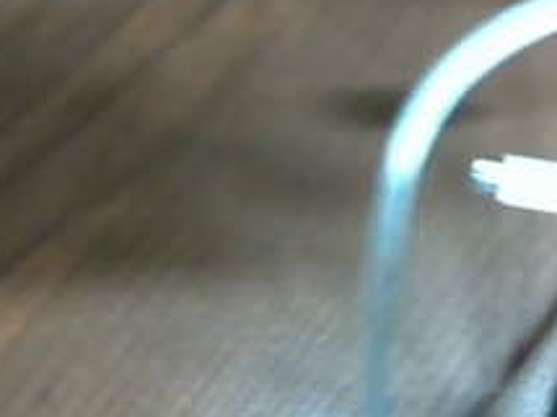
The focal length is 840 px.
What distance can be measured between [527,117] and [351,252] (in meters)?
0.06

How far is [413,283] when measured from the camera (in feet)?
0.75

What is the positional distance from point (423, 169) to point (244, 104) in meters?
0.05

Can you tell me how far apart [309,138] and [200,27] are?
43mm

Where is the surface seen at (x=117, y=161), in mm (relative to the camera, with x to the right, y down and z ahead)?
(-43, -13, 228)

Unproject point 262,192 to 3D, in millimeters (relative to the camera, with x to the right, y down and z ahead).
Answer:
(-4, -4, 228)

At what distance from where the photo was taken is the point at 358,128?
231mm

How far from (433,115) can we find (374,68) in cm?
2.1

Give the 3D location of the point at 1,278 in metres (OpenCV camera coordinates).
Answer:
(-0.074, 0.018, 0.224)

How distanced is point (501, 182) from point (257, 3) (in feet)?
0.27

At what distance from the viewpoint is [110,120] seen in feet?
0.75

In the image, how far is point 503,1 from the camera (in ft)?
0.77

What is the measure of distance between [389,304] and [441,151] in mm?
44

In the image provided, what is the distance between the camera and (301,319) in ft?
0.74

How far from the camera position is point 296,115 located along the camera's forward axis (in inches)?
9.07

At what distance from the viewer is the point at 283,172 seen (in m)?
0.23

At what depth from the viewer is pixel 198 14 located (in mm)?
232

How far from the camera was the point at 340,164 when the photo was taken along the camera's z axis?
0.23 metres
